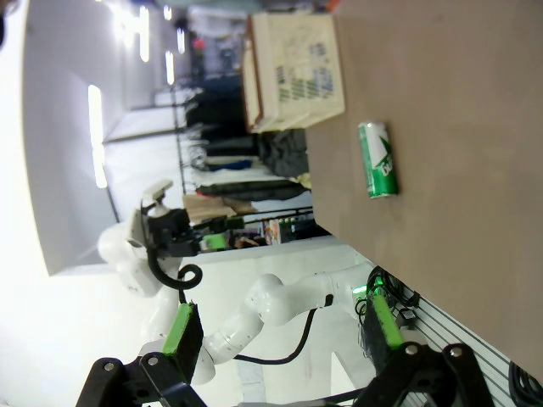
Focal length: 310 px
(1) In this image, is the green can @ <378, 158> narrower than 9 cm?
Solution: Yes.
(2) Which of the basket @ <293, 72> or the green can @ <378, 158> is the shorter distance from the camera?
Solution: green can
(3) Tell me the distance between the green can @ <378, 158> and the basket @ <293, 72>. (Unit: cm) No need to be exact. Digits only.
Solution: 30
